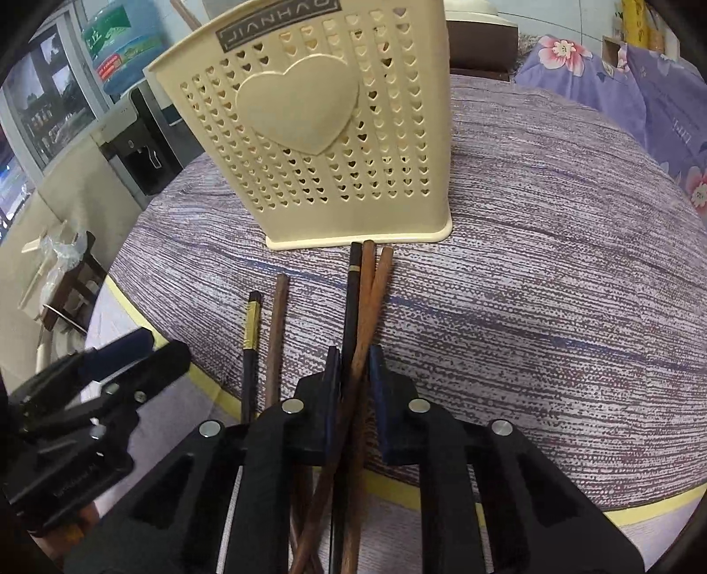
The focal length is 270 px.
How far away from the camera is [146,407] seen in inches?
5.53

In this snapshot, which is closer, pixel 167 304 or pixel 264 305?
pixel 264 305

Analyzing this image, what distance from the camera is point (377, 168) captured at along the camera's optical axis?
0.127 m

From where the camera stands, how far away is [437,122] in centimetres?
10.0

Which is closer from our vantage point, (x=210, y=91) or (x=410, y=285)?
(x=210, y=91)

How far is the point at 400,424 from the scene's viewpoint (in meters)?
0.073

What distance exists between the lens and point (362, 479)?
0.097m

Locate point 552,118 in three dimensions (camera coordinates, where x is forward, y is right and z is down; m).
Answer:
(0.229, 0.254, -0.214)

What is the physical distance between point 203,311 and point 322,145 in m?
0.142

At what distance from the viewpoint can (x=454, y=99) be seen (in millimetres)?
294

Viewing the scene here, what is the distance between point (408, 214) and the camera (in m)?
0.151

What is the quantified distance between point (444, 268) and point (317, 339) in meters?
0.082

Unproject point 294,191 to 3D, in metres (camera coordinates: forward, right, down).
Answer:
(0.151, -0.035, -0.055)

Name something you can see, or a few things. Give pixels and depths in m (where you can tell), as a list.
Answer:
- gold band (252, 327)
- cream perforated utensil holder (327, 133): 0.110 m

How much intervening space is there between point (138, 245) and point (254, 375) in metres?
0.283

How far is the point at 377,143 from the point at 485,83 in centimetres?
41.6

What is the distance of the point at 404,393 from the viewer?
87 mm

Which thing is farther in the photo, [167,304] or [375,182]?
[167,304]
